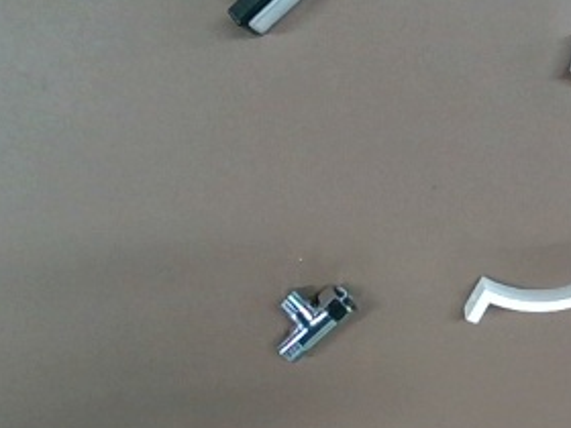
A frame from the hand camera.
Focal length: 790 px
Can you tell how far pixel (378, 235) is from the camera? Roughly is fine.
Answer: 0.51 metres
Pixel (404, 221) and pixel (494, 308): distance? Roughly is fine.
Answer: 0.08 metres
depth from camera for pixel (313, 76)
Roughly is fine.
Answer: 0.50 metres
